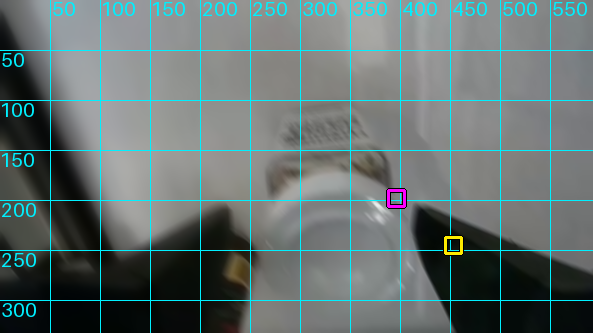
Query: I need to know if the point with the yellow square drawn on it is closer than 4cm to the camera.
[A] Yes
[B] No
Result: B
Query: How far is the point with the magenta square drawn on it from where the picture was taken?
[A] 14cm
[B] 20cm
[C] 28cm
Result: B
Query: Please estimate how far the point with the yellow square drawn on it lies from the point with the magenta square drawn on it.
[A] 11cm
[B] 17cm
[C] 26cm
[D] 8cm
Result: A
